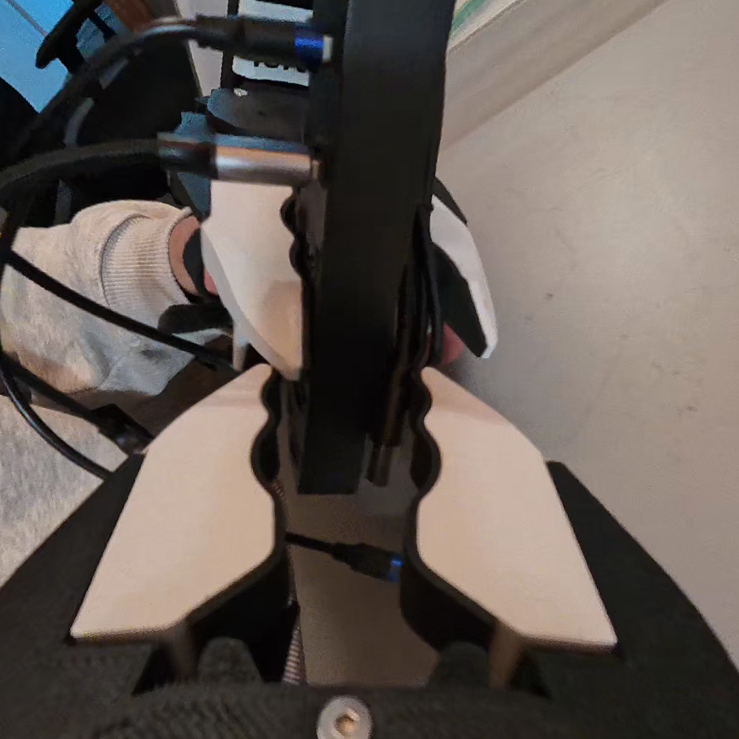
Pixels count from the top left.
Camera distance of the point at <661, 318>?
Answer:
19.0 cm.
In this photo, does the grey sleeve at <46, 334> lie less than 20 cm from the point the shot was taken from? Yes or no?
Answer:
No.
distance from camera to the point at <544, 528>?
Answer:
7.9 cm.
The grey sleeve at <46, 334> from the point at <593, 457>, distance?
Answer:
33.7 cm.
Is it the point at <593, 457> or the point at <516, 139> that's farther from the camera?
Answer:
The point at <516, 139>.
What's the distance to the point at <311, 392> from the camera position?
Answer:
12.0 cm.
